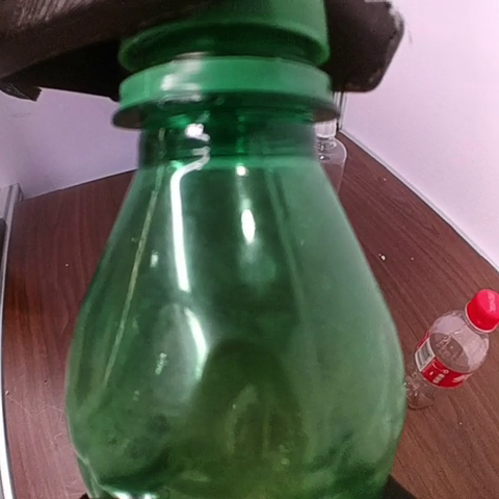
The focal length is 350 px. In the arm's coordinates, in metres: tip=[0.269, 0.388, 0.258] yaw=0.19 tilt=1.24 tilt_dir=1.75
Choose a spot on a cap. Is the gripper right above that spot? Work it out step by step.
Cap: at (488, 309)
Where the gripper would land: (245, 436)
Offset right in the image ≈ 0.189 m
Offset up in the image ≈ 0.099 m
Image right, in the arm's axes = (cos(yaw), sin(yaw)) = (cos(0.19), sin(0.19)) = (0.982, 0.189)
Image up, in the arm's axes = (-sin(yaw), cos(yaw)) = (-0.189, 0.982)
Move = offset right × image right + offset up × image up = 0.189 × (0.982, 0.189) + 0.099 × (-0.189, 0.982) = (0.167, 0.133) m
New position = tip + move = (0.269, 0.388) + (0.167, 0.133) = (0.436, 0.521) m
Distance to move = √(0.167² + 0.133²) = 0.213 m
Lined up (within 0.02 m)? 0.213 ≥ 0.02, so no
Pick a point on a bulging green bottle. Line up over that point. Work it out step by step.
Bulging green bottle: at (236, 368)
Where the gripper would land: (245, 436)
Offset right in the image ≈ -0.002 m
Offset up in the image ≈ -0.007 m, after correcting for the viewing angle (in raw pixels, the point is above the landing spot)
Image right, in the arm's axes = (cos(yaw), sin(yaw)) = (cos(0.19), sin(0.19)) = (0.982, 0.189)
Image up, in the arm's axes = (-sin(yaw), cos(yaw)) = (-0.189, 0.982)
Move = offset right × image right + offset up × image up = -0.002 × (0.982, 0.189) + (-0.007) × (-0.189, 0.982) = (-0.001, -0.007) m
New position = tip + move = (0.269, 0.388) + (-0.001, -0.007) = (0.268, 0.381) m
Distance to move = √((-0.001)² + (-0.007)²) = 0.007 m
Lined up already (within 0.02 m)? 0.007 < 0.02, so yes
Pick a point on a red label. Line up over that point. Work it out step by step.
Red label: at (441, 376)
Where the gripper would land: (245, 436)
Offset right in the image ≈ 0.178 m
Offset up in the image ≈ 0.085 m
Image right, in the arm's axes = (cos(yaw), sin(yaw)) = (cos(0.19), sin(0.19)) = (0.982, 0.189)
Image up, in the arm's axes = (-sin(yaw), cos(yaw)) = (-0.189, 0.982)
Move = offset right × image right + offset up × image up = 0.178 × (0.982, 0.189) + 0.085 × (-0.189, 0.982) = (0.159, 0.117) m
New position = tip + move = (0.269, 0.388) + (0.159, 0.117) = (0.428, 0.505) m
Distance to move = √(0.159² + 0.117²) = 0.197 m
Lined up already (within 0.02 m)? 0.197 ≥ 0.02, so no
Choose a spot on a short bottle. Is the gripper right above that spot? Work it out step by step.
Short bottle: at (453, 348)
Where the gripper would land: (245, 436)
Offset right in the image ≈ 0.179 m
Offset up in the image ≈ 0.095 m
Image right, in the arm's axes = (cos(yaw), sin(yaw)) = (cos(0.19), sin(0.19)) = (0.982, 0.189)
Image up, in the arm's axes = (-sin(yaw), cos(yaw)) = (-0.189, 0.982)
Move = offset right × image right + offset up × image up = 0.179 × (0.982, 0.189) + 0.095 × (-0.189, 0.982) = (0.158, 0.127) m
New position = tip + move = (0.269, 0.388) + (0.158, 0.127) = (0.427, 0.515) m
Distance to move = √(0.158² + 0.127²) = 0.203 m
Lined up (within 0.02 m)? 0.203 ≥ 0.02, so no
